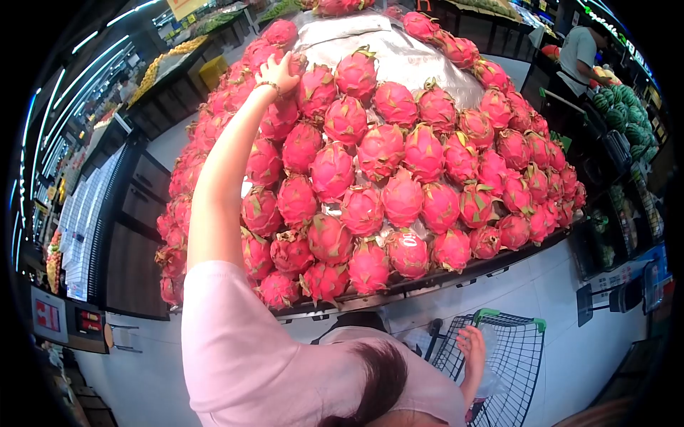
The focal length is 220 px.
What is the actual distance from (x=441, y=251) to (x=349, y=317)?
0.34 meters

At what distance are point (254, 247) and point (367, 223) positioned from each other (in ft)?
0.82

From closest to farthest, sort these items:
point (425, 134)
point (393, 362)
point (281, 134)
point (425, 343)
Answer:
1. point (393, 362)
2. point (425, 134)
3. point (281, 134)
4. point (425, 343)

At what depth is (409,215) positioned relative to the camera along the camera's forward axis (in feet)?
1.40

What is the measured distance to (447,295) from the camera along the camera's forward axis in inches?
45.35

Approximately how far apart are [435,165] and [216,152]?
15.50 inches

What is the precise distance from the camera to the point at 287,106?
40.7 centimetres

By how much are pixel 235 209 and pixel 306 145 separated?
221mm

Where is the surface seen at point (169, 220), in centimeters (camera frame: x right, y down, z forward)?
(-59.6, -0.2, 56.3)

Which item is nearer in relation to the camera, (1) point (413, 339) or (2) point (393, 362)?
(2) point (393, 362)

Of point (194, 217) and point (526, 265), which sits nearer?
point (194, 217)

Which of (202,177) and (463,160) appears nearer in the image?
(202,177)

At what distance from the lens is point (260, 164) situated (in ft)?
1.40

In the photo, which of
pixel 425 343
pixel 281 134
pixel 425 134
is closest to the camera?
pixel 425 134

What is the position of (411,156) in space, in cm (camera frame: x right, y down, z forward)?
(13.3, -13.2, 42.0)

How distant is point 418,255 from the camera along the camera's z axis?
44.1cm

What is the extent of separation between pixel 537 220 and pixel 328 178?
53.3cm

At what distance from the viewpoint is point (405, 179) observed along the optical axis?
0.42 metres

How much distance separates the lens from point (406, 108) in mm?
400

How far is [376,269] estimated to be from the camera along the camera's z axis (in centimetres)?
43.4

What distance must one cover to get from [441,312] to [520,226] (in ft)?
3.17

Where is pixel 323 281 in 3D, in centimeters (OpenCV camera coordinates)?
(-4.8, 12.8, 45.1)

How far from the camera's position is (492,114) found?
0.40 meters
